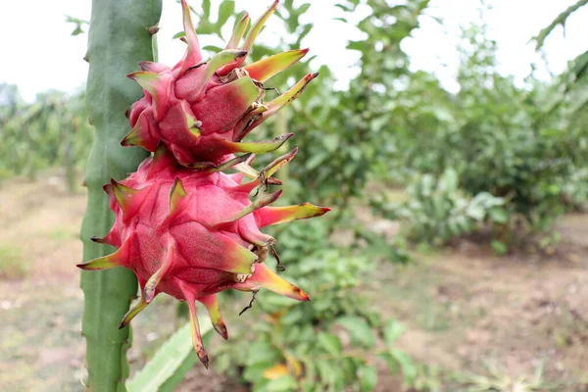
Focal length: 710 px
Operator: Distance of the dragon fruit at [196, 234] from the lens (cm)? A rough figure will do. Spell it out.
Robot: Forty-nine centimetres.
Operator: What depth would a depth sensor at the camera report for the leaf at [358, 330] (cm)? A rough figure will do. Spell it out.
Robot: Ninety-five centimetres.
